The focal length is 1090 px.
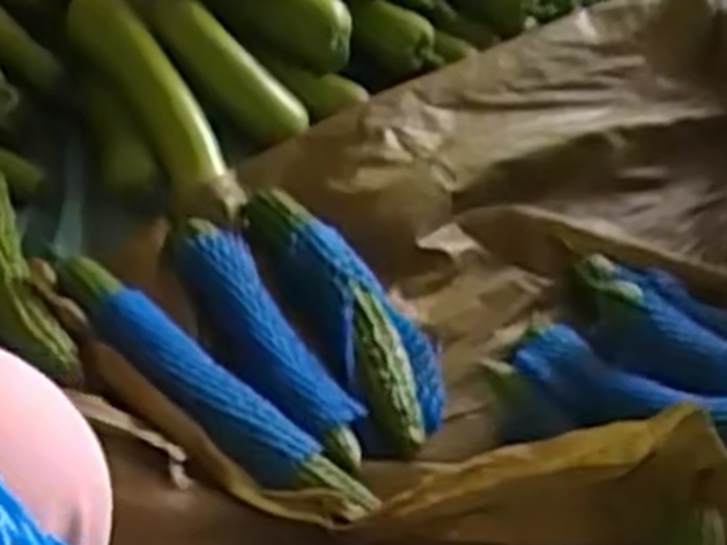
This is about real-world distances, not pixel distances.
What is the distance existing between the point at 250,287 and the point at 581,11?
0.589 meters

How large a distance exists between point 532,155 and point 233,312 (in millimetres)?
368

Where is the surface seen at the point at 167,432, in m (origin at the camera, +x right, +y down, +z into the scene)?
(-0.149, 0.121, 0.825)

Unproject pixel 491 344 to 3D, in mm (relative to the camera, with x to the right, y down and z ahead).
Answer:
(112, 63, 961)

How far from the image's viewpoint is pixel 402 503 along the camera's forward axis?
0.737 m

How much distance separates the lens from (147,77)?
3.376ft

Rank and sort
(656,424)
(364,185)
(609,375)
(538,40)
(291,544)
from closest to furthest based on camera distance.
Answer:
1. (656,424)
2. (291,544)
3. (609,375)
4. (364,185)
5. (538,40)

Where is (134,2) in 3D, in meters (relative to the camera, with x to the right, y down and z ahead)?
(-0.231, -0.272, 1.096)

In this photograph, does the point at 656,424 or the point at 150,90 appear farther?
the point at 150,90

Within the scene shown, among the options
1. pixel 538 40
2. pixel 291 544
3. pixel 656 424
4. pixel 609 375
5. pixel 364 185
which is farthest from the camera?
pixel 538 40

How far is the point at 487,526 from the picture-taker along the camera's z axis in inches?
29.10

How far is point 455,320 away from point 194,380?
0.826ft

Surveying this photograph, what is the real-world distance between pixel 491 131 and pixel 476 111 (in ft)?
0.109

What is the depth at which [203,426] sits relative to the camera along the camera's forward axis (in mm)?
837

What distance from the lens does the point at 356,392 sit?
2.915 ft

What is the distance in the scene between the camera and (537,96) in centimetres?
120.0

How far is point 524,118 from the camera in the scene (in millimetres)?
1173

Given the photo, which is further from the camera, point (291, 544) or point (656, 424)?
point (291, 544)

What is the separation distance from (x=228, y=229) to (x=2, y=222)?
199 millimetres

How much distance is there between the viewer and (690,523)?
2.329 feet

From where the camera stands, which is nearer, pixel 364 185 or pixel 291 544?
pixel 291 544

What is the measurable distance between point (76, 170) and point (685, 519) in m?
0.642

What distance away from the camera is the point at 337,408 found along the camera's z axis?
0.860 m
